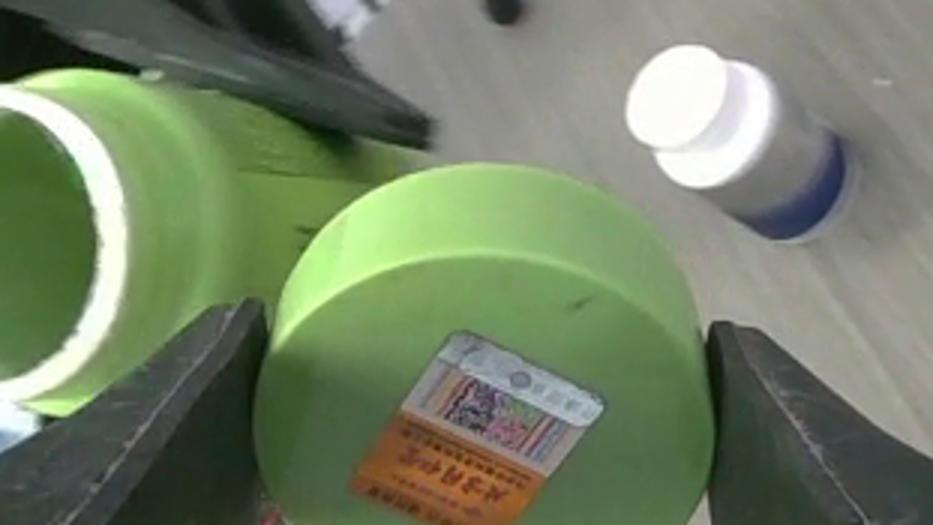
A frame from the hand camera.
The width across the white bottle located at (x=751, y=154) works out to 46 millimetres.
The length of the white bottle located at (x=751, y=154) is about 94 millimetres.
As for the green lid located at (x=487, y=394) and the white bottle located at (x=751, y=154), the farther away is the white bottle.
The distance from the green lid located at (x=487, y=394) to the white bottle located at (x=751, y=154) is 339 millimetres.
